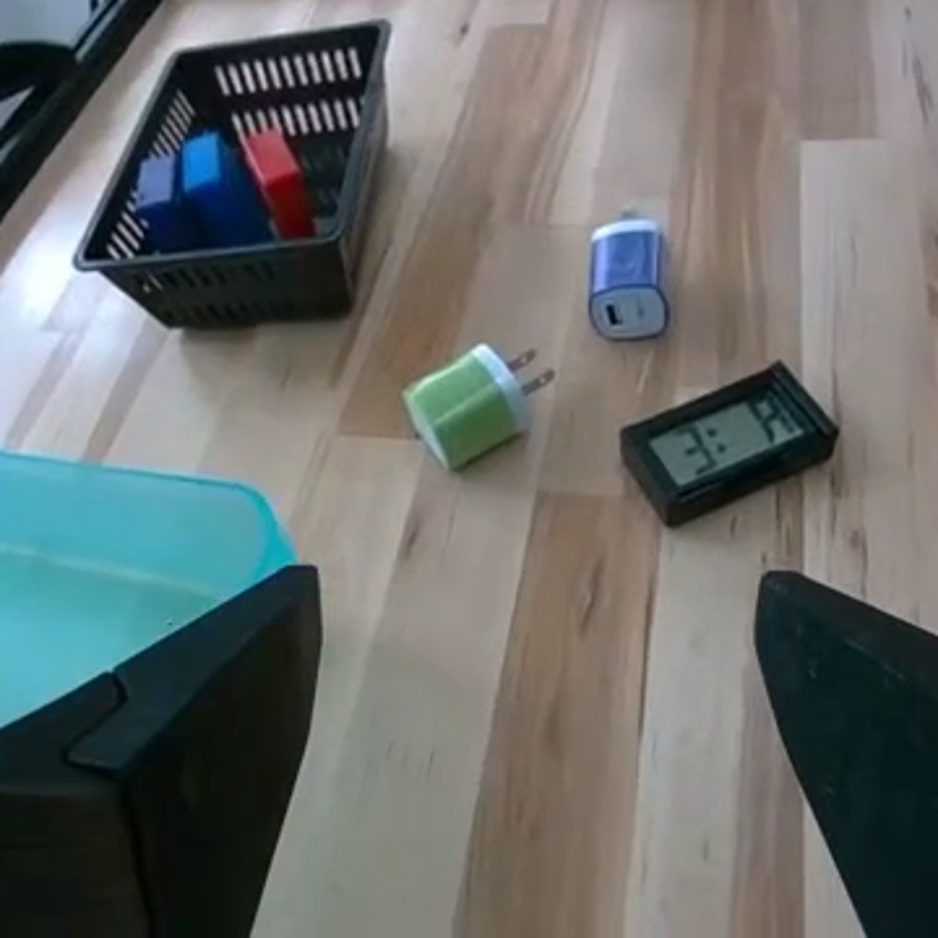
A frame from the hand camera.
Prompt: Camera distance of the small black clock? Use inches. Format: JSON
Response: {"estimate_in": 11.0}

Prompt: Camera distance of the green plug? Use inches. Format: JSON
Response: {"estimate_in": 11.4}

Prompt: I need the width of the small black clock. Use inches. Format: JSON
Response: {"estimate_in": 1.4}

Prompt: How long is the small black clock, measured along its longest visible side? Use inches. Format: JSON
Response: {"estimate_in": 2.5}

